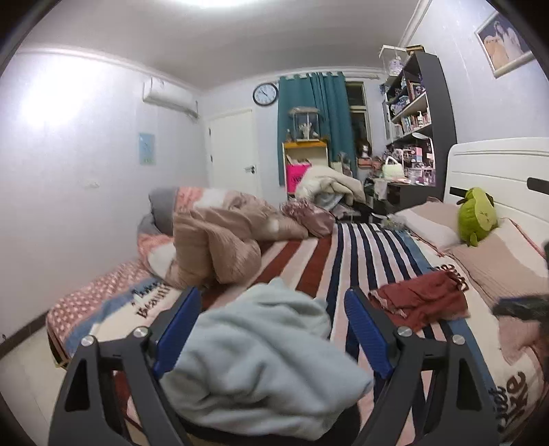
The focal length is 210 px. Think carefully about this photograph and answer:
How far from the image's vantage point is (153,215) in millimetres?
1007

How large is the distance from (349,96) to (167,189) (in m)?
2.984

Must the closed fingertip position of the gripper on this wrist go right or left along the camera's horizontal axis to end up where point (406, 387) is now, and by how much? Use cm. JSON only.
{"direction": "right", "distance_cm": 4.2}

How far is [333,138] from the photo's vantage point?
8.892 feet

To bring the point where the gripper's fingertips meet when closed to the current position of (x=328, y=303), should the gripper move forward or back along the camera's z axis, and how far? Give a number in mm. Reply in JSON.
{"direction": "forward", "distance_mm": 454}

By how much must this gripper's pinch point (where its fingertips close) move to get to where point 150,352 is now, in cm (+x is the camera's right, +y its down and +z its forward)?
(-4.8, 1.3, -6.9)

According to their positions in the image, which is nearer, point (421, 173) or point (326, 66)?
point (421, 173)

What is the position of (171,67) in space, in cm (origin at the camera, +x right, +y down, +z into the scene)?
(-148.7, -235.7, 205.6)

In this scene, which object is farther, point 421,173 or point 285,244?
point 421,173

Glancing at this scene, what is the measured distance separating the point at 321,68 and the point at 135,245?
355.4cm

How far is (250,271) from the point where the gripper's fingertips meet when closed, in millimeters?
633

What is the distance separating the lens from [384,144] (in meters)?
2.632

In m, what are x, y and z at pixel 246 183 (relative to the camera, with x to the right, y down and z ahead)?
(-0.450, -0.783, 3.323)

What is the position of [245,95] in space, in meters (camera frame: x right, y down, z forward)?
(-0.470, -2.240, 2.923)

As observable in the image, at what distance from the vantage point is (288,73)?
2.629 meters

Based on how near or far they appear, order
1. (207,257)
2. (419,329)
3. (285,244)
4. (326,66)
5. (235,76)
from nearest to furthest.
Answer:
(419,329)
(207,257)
(285,244)
(326,66)
(235,76)

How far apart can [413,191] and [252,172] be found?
2464mm

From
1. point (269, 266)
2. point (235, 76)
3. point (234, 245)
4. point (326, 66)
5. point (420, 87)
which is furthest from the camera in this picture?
point (235, 76)

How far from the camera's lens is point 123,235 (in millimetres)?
1859

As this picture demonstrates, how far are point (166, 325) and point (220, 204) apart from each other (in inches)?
40.57

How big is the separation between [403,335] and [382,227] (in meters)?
1.362

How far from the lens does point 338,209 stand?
196.3cm

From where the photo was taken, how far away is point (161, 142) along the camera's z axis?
7.688 feet

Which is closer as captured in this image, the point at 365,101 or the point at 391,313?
the point at 391,313

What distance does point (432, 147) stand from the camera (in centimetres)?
135.0

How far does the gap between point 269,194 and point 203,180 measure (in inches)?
45.66

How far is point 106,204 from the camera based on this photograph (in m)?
1.631
